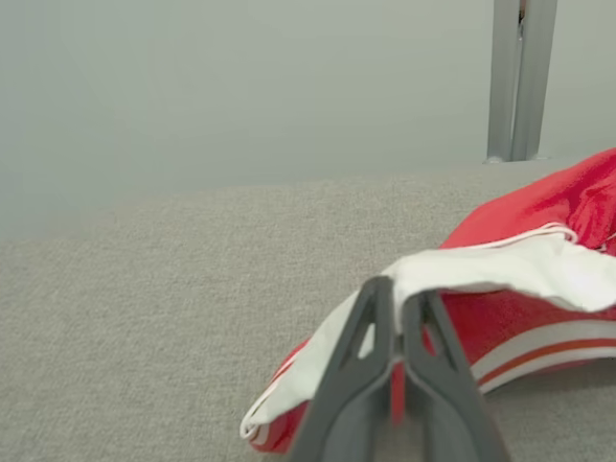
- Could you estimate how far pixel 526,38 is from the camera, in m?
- Depth: 0.629 metres.
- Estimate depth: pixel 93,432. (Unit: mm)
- Its depth is about 232 millimetres.
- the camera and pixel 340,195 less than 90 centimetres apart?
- yes
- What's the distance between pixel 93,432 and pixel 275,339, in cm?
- That's roughly 8.9 centimetres.
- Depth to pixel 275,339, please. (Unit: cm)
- Its depth is about 25.8 centimetres.
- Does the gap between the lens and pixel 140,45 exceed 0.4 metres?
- yes
